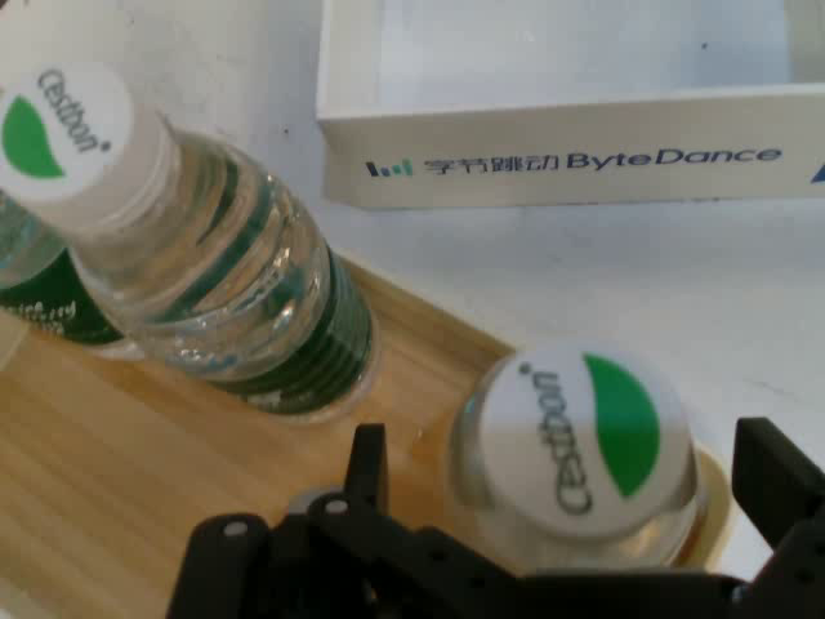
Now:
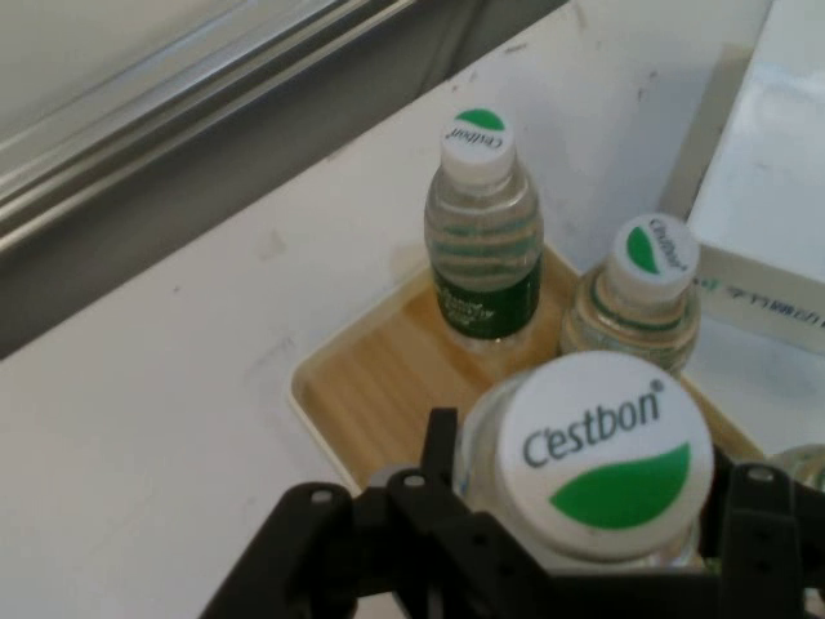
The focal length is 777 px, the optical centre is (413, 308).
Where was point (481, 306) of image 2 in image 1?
[41, 304]
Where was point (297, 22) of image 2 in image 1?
out of view
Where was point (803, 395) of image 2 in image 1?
[585, 267]
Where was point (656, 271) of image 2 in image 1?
[59, 170]
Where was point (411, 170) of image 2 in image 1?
out of view
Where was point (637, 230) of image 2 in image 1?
[18, 102]
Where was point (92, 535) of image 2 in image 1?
out of view
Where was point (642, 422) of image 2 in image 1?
out of view
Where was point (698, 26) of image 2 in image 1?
out of view
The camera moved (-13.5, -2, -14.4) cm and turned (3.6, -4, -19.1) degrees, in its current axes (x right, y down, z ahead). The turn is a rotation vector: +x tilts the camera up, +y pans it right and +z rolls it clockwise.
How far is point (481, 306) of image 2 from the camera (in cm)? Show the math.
Same point in image 1: (41, 304)
Lens distortion: small
Without the rotation = (41, 304) rotated by (-3.6, 4, 19.1) degrees = (119, 242)
Disparity in x = 119 - 481 = -362 px
Pixels from centre = 119 - 413 = -294 px
Depth = (focal length * move right - pixels from centre * move ahead) / disparity = (777 * (-13.5) - (-294) * (-14.4)) / (-362) = (-10489.5 - 4233.6) / (-362) = -14723.1 / (-362) = 40.7 cm
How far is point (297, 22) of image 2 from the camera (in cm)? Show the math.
Same point in image 1: out of view, so can't triangulate
Estimated depth: about 62.8 cm
